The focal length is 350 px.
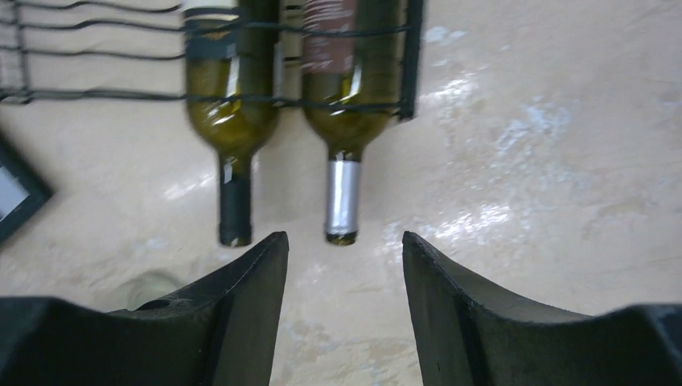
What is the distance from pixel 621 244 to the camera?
327 millimetres

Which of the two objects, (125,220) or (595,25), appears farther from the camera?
(125,220)

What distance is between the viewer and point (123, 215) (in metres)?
0.357

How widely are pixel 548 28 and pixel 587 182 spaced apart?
0.465 feet

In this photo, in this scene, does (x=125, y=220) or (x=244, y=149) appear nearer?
(x=244, y=149)

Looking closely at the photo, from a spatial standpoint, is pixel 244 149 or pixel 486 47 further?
pixel 486 47

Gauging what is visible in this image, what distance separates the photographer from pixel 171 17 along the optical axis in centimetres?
31.4

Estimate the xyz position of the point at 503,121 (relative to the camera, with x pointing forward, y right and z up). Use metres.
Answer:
(0.313, 0.141, 0.068)

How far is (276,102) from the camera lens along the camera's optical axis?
26.4cm

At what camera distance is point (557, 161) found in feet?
1.037

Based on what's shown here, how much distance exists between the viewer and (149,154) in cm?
34.2

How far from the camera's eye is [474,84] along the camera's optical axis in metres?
0.308

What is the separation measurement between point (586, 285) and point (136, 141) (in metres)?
0.463

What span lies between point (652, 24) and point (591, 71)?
2.25 inches

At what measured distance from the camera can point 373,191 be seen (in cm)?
33.4

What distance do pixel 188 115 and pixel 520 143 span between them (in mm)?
281

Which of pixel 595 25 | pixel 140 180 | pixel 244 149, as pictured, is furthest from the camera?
pixel 140 180

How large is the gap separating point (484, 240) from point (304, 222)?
175 millimetres

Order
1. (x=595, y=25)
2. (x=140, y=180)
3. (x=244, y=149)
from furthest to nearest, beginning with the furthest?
(x=140, y=180), (x=595, y=25), (x=244, y=149)

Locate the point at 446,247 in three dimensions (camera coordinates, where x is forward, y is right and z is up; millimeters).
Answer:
(340, 96, -48)

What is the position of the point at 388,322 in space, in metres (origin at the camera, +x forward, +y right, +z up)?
(0.360, 0.043, -0.129)

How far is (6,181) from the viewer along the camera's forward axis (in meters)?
0.337

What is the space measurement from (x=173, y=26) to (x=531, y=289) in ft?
1.380
